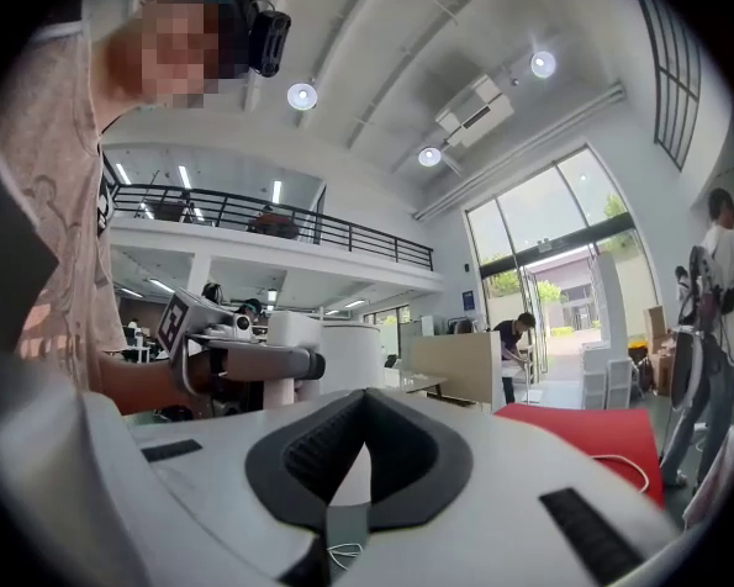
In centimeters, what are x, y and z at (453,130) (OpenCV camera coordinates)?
(163.2, -306.6, 262.8)

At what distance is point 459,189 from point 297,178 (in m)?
3.759

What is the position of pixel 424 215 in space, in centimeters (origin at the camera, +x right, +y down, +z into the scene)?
(149.6, -201.7, 446.7)

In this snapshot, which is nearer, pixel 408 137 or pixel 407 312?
pixel 408 137

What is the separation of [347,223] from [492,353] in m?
3.322

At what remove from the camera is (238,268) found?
2.896 metres

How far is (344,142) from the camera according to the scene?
364.5 cm

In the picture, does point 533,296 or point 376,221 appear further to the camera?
point 376,221

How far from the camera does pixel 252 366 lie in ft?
0.463

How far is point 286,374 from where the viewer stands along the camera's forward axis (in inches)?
5.74

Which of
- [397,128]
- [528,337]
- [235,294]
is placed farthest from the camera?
[235,294]

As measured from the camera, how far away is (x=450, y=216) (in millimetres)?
4182

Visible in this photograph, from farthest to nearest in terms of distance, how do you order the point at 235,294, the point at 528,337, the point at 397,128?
the point at 235,294 → the point at 397,128 → the point at 528,337

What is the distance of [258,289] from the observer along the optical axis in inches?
157.78

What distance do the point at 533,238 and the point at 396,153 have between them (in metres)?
3.498

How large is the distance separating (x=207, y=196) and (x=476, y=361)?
16.150 ft

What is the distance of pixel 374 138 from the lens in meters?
3.416

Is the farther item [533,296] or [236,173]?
[236,173]

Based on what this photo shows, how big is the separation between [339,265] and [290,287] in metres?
1.481

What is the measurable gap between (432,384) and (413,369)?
0.660 meters

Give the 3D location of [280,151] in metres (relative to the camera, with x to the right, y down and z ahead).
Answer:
(-1.905, -3.152, 3.283)

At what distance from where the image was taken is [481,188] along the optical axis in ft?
11.242

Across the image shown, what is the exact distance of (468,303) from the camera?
144.97 inches
